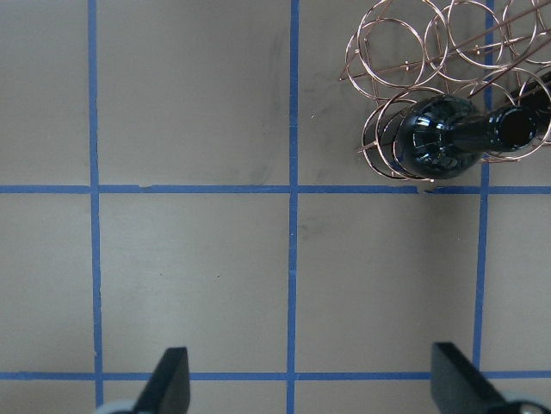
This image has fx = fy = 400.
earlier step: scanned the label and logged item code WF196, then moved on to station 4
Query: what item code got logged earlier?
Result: WF196
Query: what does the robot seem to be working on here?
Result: handling bottles in a wine rack
Query: What's the z-distance of the spot at [499, 319] from the camera?
Result: 51 centimeters
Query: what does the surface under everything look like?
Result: grey with a blue tape grid
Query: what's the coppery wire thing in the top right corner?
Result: a wire bottle rack
